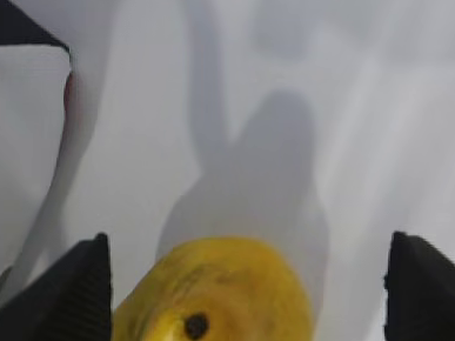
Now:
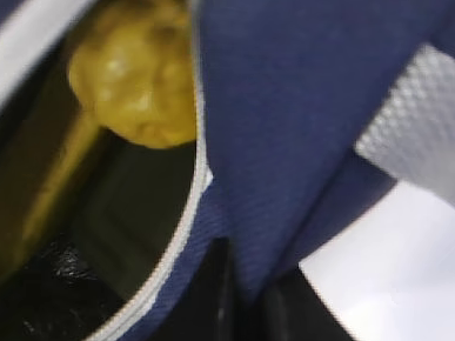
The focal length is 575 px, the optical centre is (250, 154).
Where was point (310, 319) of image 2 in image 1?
on the gripper
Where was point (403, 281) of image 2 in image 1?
out of view
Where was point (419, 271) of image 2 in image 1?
out of view
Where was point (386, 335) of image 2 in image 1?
out of view
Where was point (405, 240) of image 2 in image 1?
out of view
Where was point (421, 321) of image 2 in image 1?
out of view
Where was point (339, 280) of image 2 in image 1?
out of view
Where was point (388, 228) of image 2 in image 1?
out of view
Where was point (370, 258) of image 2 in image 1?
out of view
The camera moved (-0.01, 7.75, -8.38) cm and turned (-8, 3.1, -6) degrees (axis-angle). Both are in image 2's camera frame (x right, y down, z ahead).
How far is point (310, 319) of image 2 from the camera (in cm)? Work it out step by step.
Same point in image 1: it moves with the camera, so can't triangulate
Estimated depth: about 8.5 cm
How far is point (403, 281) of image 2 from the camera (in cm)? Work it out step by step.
Same point in image 1: out of view, so can't triangulate
Estimated depth: about 31.0 cm
